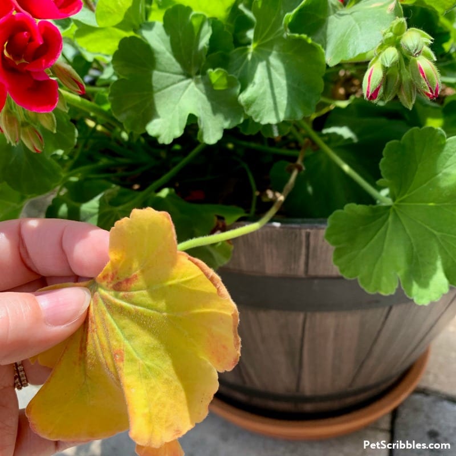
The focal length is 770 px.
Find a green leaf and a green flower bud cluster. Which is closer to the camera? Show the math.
Green leaf: at (174, 81), depth: about 42.4 cm
Green flower bud cluster: at (402, 66), depth: about 35.4 cm
Comparison: 35.4 < 42.4
Closer: green flower bud cluster
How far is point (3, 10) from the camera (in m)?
0.314
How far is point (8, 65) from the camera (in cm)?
32.4
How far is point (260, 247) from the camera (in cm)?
42.2
